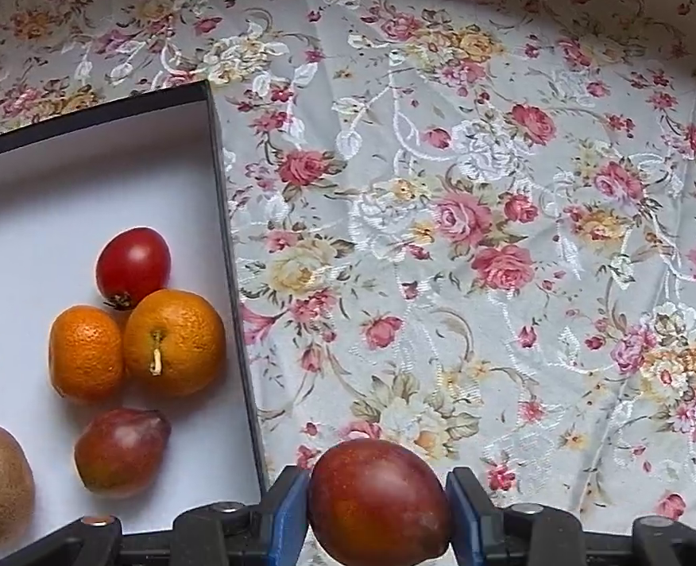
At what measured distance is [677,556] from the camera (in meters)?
0.08

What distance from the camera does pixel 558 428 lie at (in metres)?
0.24

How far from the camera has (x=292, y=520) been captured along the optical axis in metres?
0.12

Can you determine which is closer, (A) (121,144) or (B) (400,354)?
(B) (400,354)

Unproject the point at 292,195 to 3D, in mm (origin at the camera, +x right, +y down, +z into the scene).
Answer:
(-27, -42, 285)

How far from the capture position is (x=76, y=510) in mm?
225

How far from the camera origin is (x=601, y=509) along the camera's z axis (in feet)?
0.75

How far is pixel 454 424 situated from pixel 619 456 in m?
0.08

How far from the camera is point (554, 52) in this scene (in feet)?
1.06

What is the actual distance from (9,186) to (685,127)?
0.38 m

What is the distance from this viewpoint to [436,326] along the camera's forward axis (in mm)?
260

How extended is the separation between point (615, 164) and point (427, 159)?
0.340 ft

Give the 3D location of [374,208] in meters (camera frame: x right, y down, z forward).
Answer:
(0.012, -0.035, 0.281)

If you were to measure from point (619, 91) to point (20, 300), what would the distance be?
0.35 metres

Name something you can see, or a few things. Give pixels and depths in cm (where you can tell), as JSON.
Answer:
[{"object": "dark red plum-like fruit", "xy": [380, 505], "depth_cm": 12.9}, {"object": "flowered tablecloth", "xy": [535, 300], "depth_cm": 26.4}, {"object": "dark red plum", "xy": [121, 450], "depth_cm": 20.8}, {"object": "black-walled white box", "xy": [218, 207]}]

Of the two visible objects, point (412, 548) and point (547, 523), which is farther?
point (412, 548)

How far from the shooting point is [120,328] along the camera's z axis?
23.8 cm

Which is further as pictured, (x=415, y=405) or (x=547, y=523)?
(x=415, y=405)
